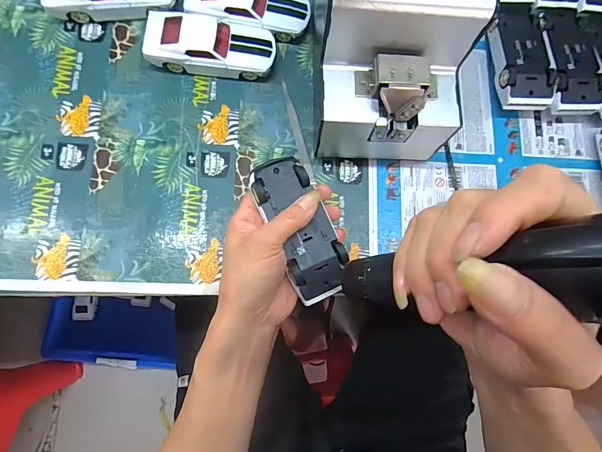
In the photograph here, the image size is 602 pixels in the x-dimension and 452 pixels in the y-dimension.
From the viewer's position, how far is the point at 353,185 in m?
0.37

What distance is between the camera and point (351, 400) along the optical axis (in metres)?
0.52

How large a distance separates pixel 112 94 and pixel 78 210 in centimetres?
12.6

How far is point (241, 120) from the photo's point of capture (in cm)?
38.1

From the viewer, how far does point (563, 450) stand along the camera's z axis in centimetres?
22.8

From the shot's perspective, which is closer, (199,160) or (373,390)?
(199,160)

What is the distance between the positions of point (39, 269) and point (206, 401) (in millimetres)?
204

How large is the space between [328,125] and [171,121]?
0.17 metres

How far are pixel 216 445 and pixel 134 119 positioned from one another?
1.049 feet

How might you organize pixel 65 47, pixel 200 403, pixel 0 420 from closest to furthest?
pixel 200 403
pixel 65 47
pixel 0 420

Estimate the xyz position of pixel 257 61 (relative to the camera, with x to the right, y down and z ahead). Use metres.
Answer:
(-0.044, -0.171, 0.373)

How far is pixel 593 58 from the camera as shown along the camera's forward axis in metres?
0.37

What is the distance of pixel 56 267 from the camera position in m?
0.34

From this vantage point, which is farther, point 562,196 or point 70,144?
point 70,144

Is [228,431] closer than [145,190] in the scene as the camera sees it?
Yes

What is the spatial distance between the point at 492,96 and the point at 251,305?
1.162 feet

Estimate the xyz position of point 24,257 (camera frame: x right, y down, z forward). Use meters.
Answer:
(-0.257, 0.030, 0.341)

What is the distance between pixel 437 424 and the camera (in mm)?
477

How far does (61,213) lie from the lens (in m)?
0.35

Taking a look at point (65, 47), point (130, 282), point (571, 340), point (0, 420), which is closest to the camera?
point (571, 340)

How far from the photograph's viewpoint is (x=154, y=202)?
1.175 feet

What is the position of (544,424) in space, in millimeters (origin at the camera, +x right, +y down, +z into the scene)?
(156, 128, 214)

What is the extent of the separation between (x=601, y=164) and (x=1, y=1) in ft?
2.20
